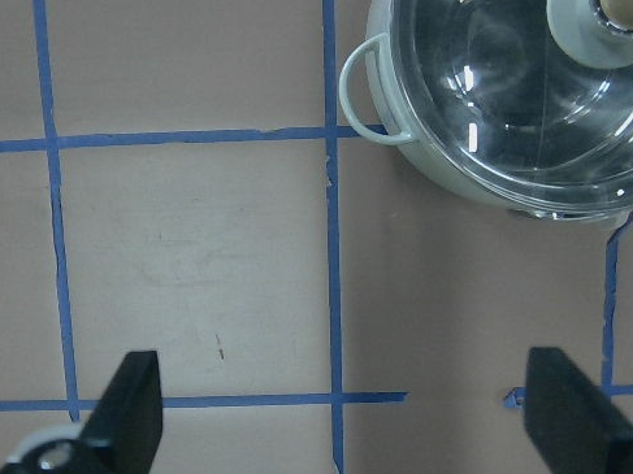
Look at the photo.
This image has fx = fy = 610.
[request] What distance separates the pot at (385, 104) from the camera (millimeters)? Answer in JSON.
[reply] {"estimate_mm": 415}
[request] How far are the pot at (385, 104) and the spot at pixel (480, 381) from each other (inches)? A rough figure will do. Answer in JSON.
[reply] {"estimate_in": 11}
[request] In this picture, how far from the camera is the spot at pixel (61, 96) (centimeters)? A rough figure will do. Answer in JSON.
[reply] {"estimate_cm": 50}
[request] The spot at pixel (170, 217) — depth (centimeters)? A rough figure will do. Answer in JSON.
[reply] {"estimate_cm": 52}
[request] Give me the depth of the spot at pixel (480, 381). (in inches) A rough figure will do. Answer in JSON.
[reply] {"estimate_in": 22}
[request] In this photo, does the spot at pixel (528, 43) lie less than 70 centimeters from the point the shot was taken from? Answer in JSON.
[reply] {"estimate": true}
